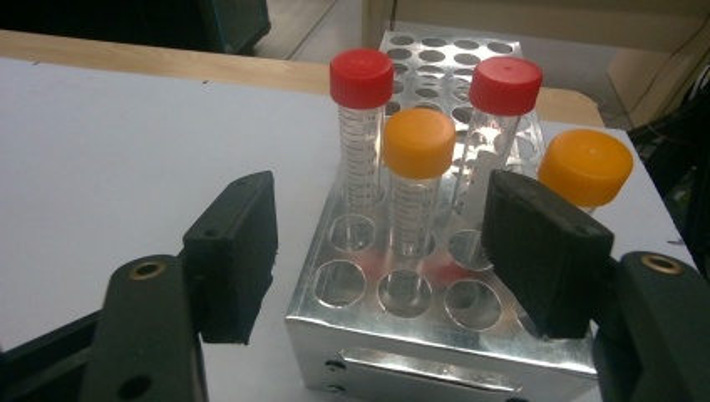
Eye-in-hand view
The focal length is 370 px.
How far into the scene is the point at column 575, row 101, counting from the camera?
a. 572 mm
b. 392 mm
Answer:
b.
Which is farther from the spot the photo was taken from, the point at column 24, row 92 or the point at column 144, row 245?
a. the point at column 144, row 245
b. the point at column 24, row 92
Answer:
b.
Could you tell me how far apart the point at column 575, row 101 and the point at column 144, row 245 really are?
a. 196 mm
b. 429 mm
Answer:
b.
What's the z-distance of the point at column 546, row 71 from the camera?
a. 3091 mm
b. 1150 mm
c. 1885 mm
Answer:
c.
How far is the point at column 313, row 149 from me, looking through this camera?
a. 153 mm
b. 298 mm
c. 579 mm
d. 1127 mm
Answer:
b.
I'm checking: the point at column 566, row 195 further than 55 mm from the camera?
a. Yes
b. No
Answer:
a.
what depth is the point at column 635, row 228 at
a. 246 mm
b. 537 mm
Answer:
a.
